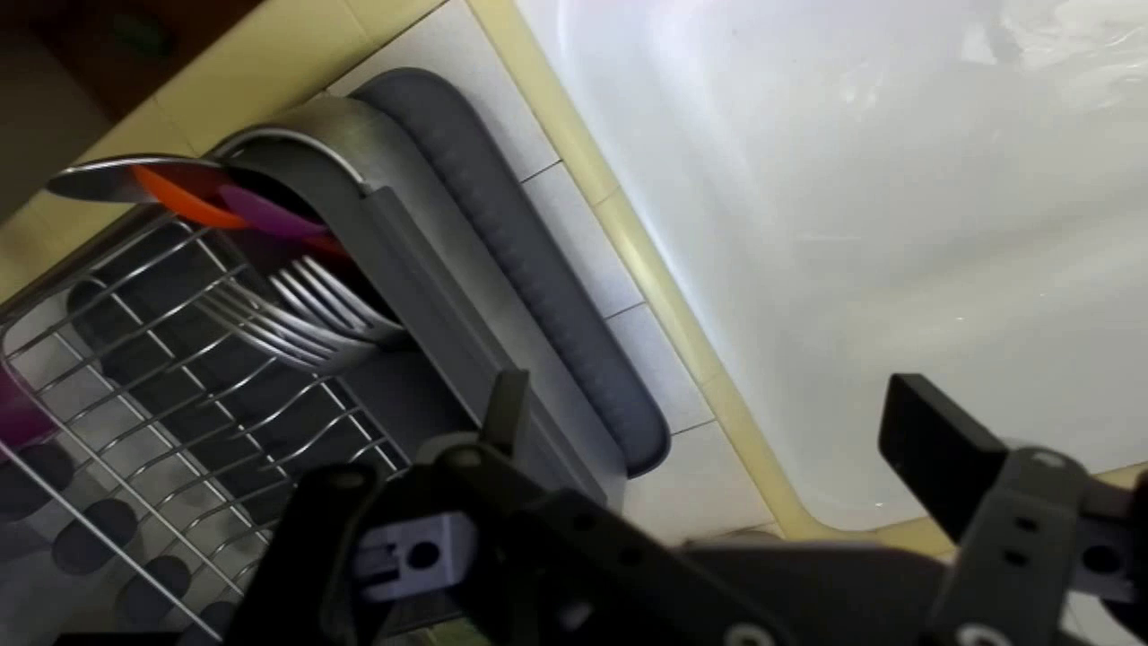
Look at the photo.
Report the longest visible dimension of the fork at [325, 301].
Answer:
Approx. 5.0 cm
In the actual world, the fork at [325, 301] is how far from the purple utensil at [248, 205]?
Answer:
Approx. 4.8 cm
